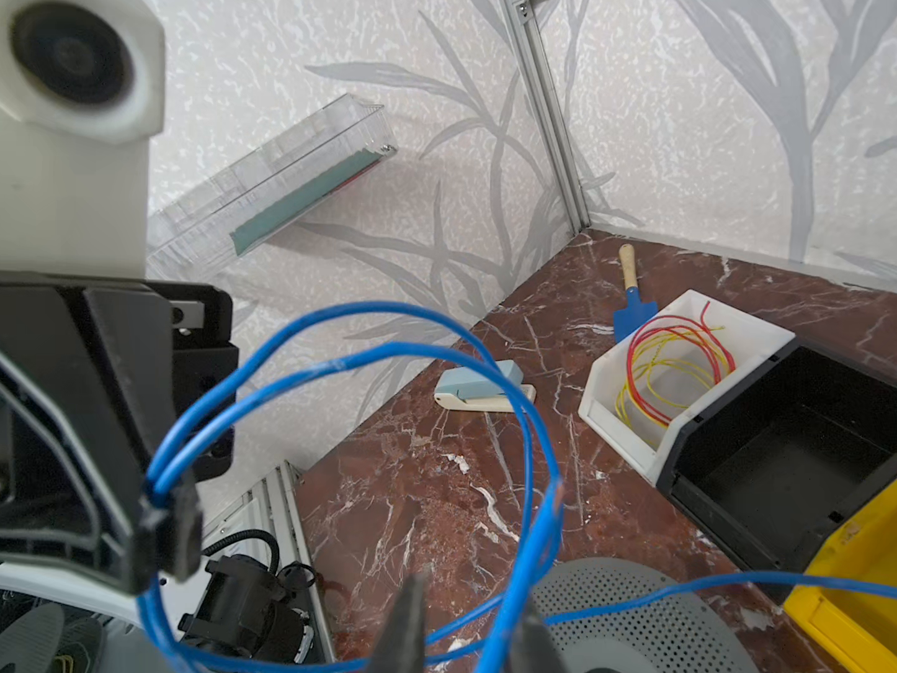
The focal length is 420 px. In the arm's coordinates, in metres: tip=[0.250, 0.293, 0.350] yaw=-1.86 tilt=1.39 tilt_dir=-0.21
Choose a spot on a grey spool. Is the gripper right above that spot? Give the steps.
Grey spool: pixel (669, 645)
Going straight down, the gripper lands: below the picture
Gap right in the picture ~ 0.036 m
Gap up in the picture ~ 0.066 m
Picture right, in the arm's axes = (cos(yaw), sin(yaw)) = (cos(-1.86), sin(-1.86)) = (-0.285, -0.958)
Picture up, in the arm's axes = (-sin(yaw), cos(yaw)) = (0.958, -0.285)
Move = gap right * picture right + gap up * picture up = 0.036 * (-0.285, -0.958) + 0.066 * (0.958, -0.285) = (0.053, -0.053) m
Target = tip + move = (0.250, 0.293) + (0.053, -0.053) = (0.303, 0.240) m
Distance to move = sqrt(0.053**2 + (-0.053)**2) = 0.075 m
Lined up (within 0.02 m)? 0.075 >= 0.02, so no
